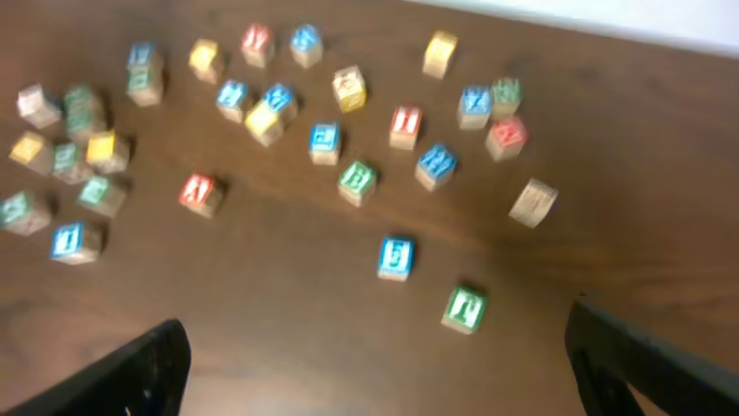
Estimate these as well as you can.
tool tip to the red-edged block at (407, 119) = 36.1 centimeters.
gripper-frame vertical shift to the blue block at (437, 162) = 5.3 centimeters down.
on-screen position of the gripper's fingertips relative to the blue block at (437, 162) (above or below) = Below.
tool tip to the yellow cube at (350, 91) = 39.3 centimeters.
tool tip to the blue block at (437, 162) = 32.9 centimeters.
